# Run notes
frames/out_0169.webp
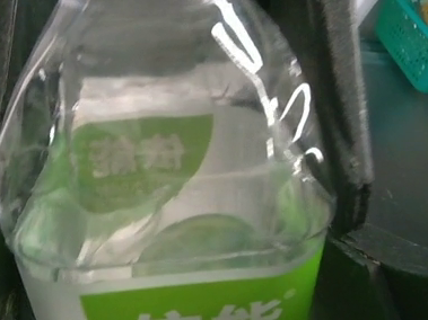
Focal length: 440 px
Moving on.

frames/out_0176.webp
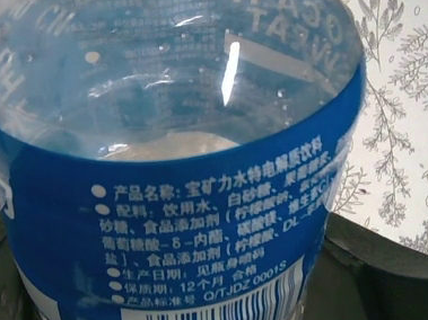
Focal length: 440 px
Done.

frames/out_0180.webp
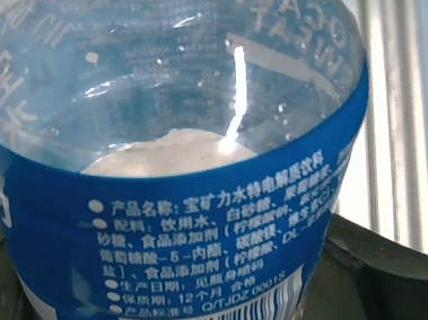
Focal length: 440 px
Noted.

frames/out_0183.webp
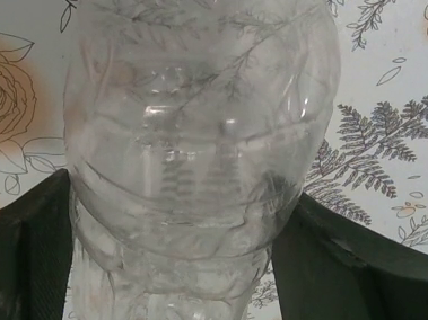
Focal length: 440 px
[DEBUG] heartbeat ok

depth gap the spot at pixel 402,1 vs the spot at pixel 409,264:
0.062m
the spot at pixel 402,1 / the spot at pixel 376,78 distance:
0.027m
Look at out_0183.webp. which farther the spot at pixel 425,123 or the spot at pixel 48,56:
the spot at pixel 425,123
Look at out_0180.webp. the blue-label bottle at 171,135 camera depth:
0.051m
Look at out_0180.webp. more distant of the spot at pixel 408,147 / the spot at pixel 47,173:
the spot at pixel 408,147
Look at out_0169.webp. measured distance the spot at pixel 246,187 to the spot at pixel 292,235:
0.012m
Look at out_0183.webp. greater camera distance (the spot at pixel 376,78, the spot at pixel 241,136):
the spot at pixel 376,78
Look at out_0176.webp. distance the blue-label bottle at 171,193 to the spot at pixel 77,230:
0.013m
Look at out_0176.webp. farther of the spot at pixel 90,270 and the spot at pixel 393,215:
the spot at pixel 393,215
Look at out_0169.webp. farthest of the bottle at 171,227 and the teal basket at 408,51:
the teal basket
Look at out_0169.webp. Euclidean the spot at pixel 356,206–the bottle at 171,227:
0.033m
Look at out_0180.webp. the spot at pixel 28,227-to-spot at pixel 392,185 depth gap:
0.290m
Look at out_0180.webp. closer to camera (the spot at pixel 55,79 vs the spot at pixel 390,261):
the spot at pixel 55,79
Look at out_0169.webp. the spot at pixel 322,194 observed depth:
0.082m
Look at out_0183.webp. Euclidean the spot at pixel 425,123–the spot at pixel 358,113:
0.029m
